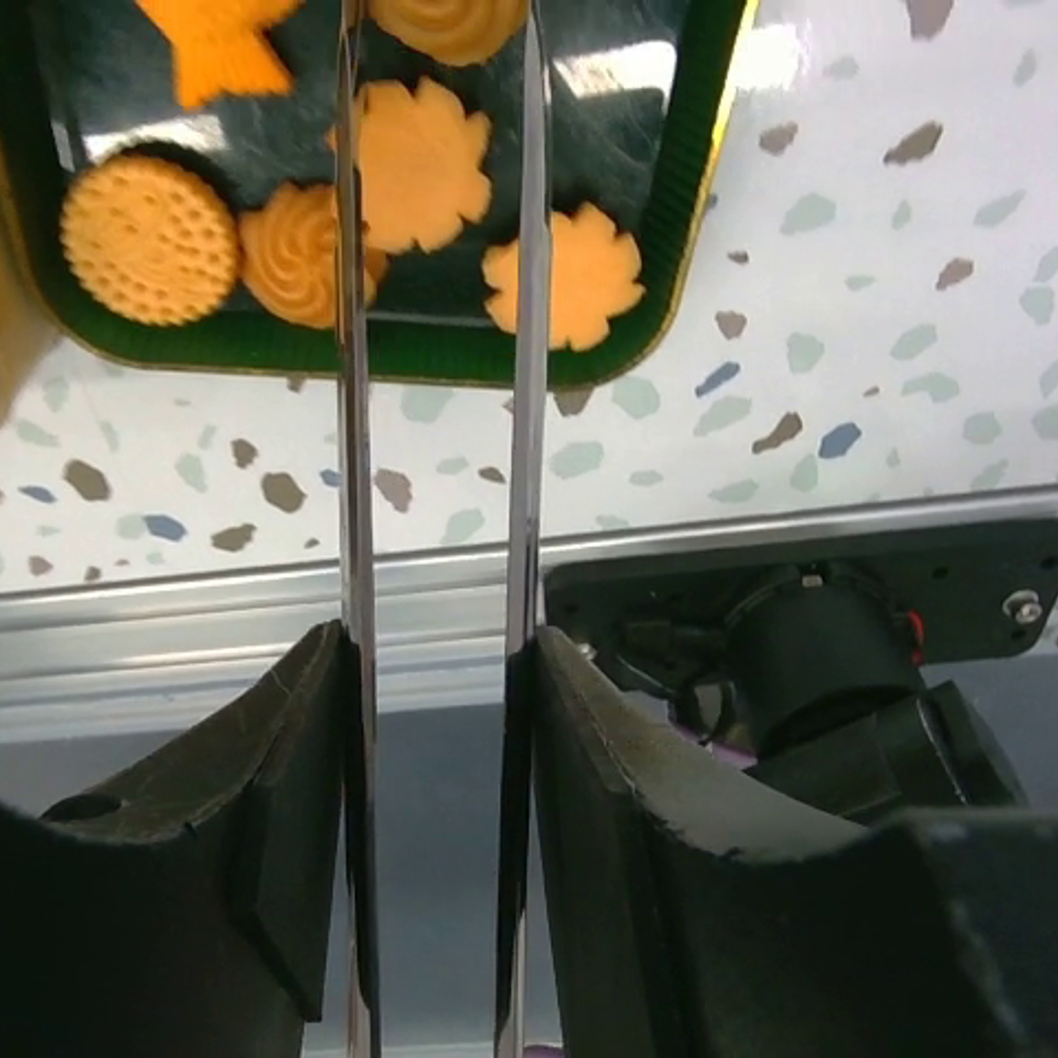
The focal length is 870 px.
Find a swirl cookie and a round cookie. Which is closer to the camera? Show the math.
Swirl cookie: pixel (446, 42), depth ≈ 20.0 cm
Round cookie: pixel (422, 148), depth ≈ 22.0 cm
Depths: 20.0 < 22.0
Closer to the camera: swirl cookie
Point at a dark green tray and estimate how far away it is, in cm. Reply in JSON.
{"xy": [69, 71], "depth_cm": 22.1}
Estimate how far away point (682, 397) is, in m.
0.290
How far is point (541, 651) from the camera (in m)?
0.130
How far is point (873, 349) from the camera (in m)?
0.278
